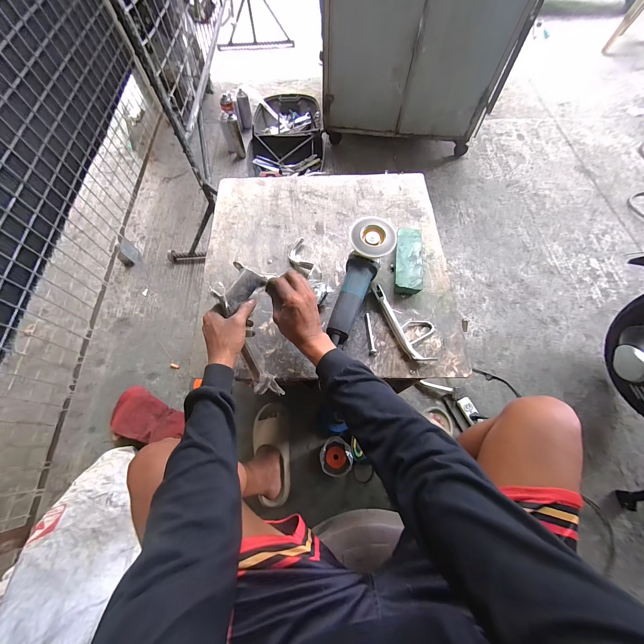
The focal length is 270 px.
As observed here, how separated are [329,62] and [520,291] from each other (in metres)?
1.350

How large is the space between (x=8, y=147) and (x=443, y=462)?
1.265m

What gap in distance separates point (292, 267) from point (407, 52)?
1.241 m

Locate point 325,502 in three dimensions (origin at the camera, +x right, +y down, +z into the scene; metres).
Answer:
(0.013, 0.581, 0.873)

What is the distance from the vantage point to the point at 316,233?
0.721 metres

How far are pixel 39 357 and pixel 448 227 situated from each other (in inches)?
64.99

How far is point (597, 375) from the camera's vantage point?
1.034 meters

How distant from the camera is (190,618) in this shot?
9.64 inches

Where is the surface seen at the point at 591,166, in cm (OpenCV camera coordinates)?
(160.3, -92.9, 161.6)

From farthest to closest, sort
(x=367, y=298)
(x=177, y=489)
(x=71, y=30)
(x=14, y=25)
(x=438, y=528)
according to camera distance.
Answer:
(x=71, y=30)
(x=14, y=25)
(x=367, y=298)
(x=177, y=489)
(x=438, y=528)

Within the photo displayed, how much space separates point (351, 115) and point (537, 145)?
119.8 cm

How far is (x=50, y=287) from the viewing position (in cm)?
84.5

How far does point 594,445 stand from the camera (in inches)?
36.90

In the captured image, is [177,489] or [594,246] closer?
[177,489]

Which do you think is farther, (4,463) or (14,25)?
(14,25)

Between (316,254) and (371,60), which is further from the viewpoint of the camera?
(371,60)

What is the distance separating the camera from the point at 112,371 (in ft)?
3.392

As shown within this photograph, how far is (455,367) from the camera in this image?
1.903 ft

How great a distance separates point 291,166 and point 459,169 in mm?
934

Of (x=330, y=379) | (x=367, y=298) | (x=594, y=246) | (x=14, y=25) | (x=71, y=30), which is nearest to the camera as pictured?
(x=330, y=379)

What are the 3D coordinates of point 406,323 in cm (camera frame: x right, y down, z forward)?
(18.9, 0.3, 61.0)

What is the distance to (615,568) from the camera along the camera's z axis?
0.815 metres

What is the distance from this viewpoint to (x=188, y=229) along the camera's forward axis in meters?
1.291
